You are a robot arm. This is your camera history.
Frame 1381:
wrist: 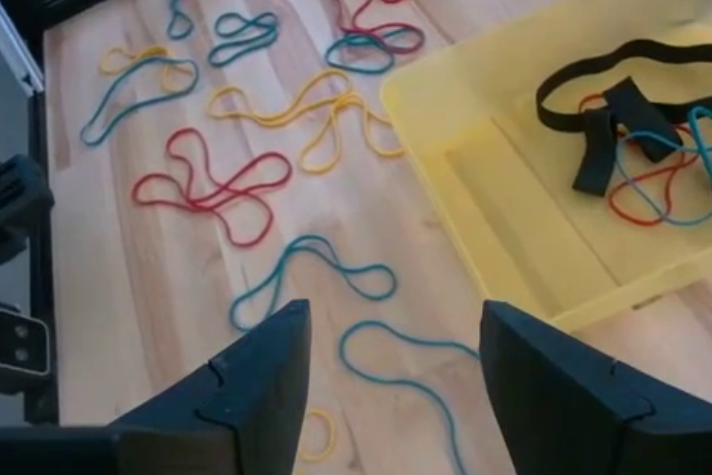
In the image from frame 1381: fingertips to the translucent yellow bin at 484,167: 259 mm.
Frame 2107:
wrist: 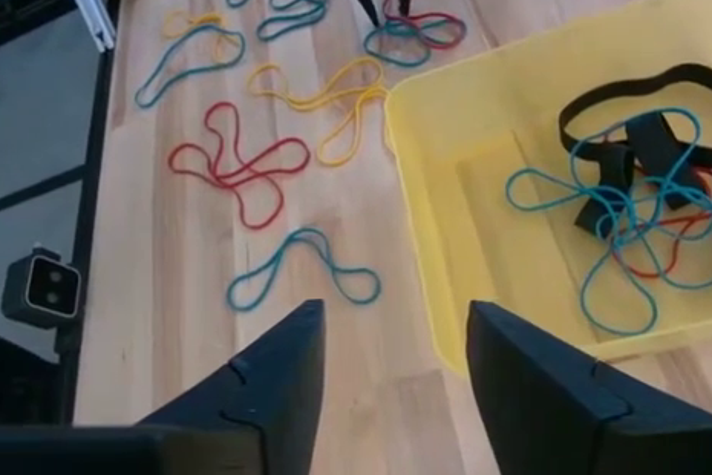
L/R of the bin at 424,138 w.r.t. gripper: Right.
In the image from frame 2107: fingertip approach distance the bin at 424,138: 252 mm.
